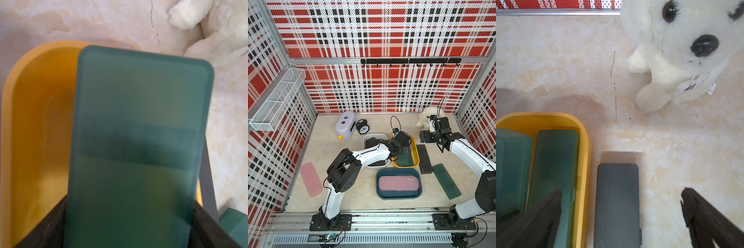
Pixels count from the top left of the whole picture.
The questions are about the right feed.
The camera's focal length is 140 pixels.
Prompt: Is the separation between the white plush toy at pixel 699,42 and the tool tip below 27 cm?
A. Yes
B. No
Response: A. Yes

